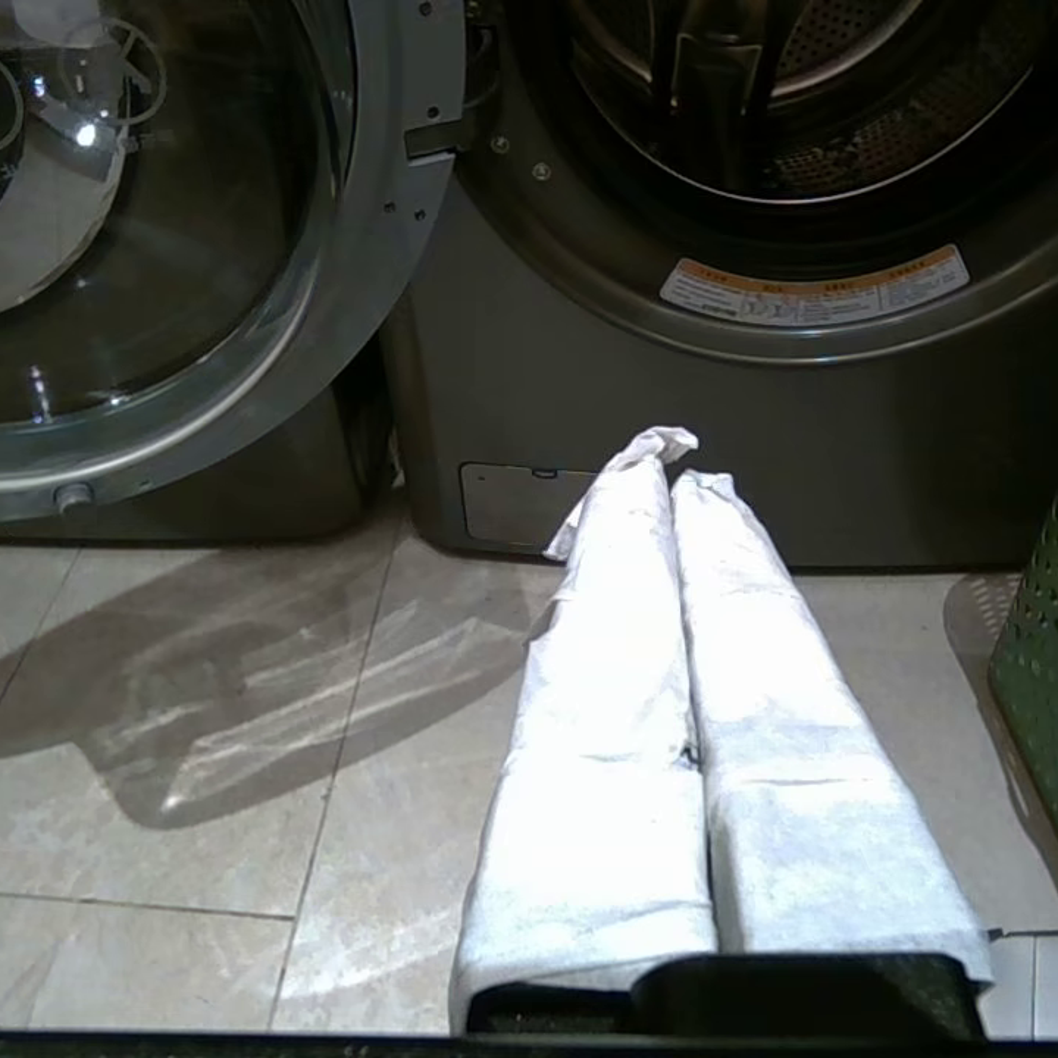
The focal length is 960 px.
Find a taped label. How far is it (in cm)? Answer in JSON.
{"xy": [764, 303], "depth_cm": 77.5}
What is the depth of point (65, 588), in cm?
98.3
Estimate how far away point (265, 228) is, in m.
0.583
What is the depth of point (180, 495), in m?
0.958
